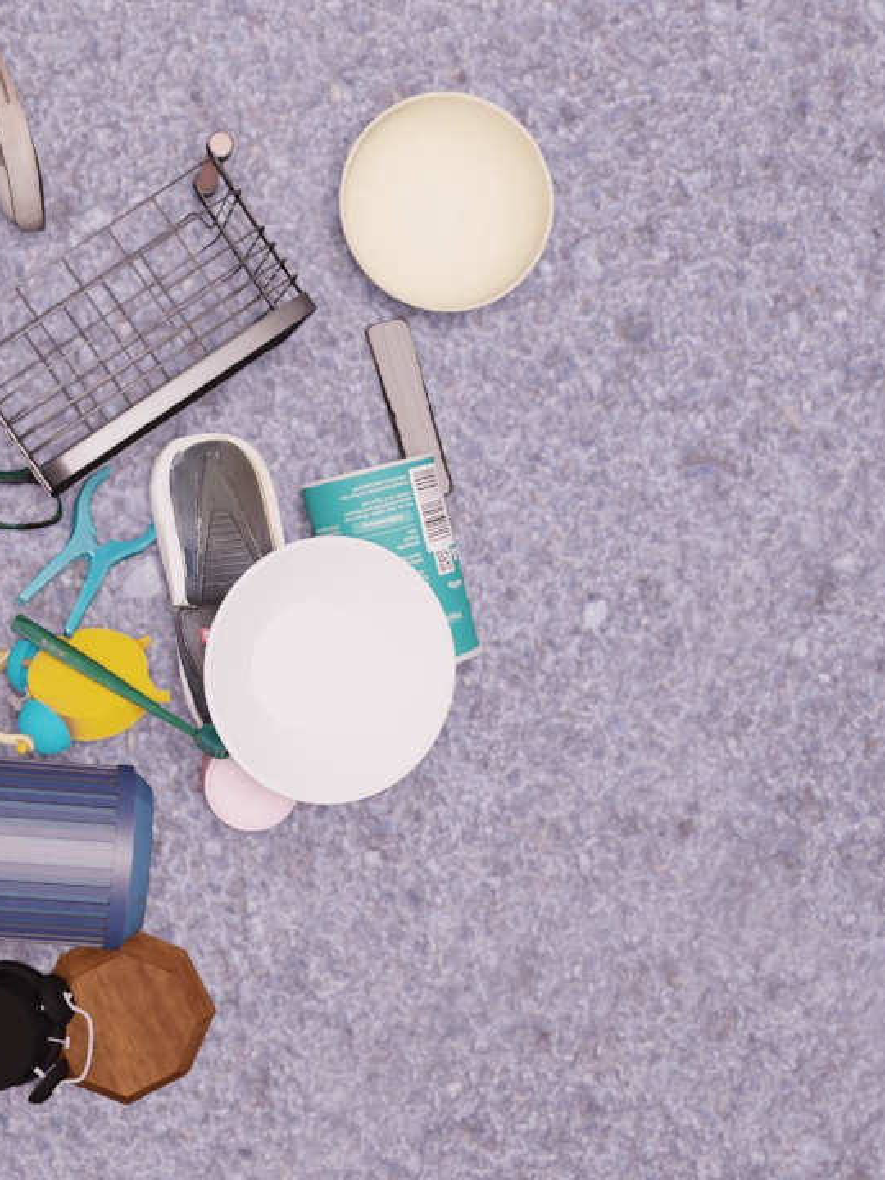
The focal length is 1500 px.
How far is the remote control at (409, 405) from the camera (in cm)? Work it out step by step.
Edges: (396, 317), (446, 494)
Real span across the line of sight ≈ 13.5 cm
Span in pixels = sqrt((446 - 396)^2 + (494 - 317)^2) = 184 px
Distance = focal length * real span / span in pixels = 1500 * 13.5 / 184 = 110.1 cm
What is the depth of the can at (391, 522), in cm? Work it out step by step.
Edges: (410, 458), (461, 661)
Real span across the line of sight ≈ 14.9 cm
Span in pixels = sqrt((461 - 410)^2 + (661 - 458)^2) = 209 px
Distance = focal length * real span / span in pixels = 1500 * 14.9 / 209 = 106.9 cm
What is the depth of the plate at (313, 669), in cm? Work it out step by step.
Edges: (328, 535), (328, 806)
Real span across the line of sight ≈ 17.9 cm
Span in pixels = 806 - 535 = 271 px
Distance = focal length * real span / span in pixels = 1500 * 17.9 / 271 = 99.1 cm
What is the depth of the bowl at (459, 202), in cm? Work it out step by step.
Edges: (445, 91), (445, 313)
Real span across the line of sight ≈ 15.9 cm
Span in pixels = 313 - 91 = 222 px
Distance = focal length * real span / span in pixels = 1500 * 15.9 / 222 = 107.4 cm
